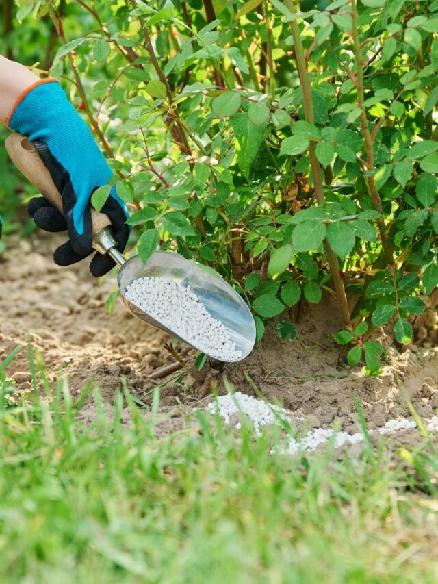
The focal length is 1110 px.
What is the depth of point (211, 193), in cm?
102.9
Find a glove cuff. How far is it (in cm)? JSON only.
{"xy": [25, 94], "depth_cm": 104.8}
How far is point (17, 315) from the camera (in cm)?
136.2
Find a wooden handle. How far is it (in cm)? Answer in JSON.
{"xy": [42, 176], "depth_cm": 107.2}
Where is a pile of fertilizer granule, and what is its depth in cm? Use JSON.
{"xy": [182, 315], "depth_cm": 105.3}
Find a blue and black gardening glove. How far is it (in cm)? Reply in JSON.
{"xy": [68, 173], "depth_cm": 105.1}
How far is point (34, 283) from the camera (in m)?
1.49
